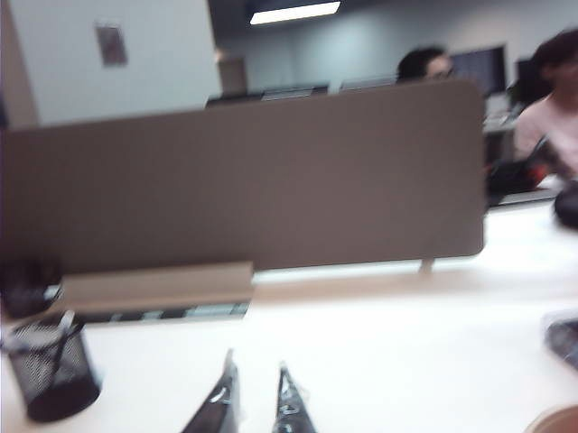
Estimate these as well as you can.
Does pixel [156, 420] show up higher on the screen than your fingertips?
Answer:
no
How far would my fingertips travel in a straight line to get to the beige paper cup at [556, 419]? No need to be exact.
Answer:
approximately 35 centimetres
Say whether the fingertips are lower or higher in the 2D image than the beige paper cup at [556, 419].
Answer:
higher
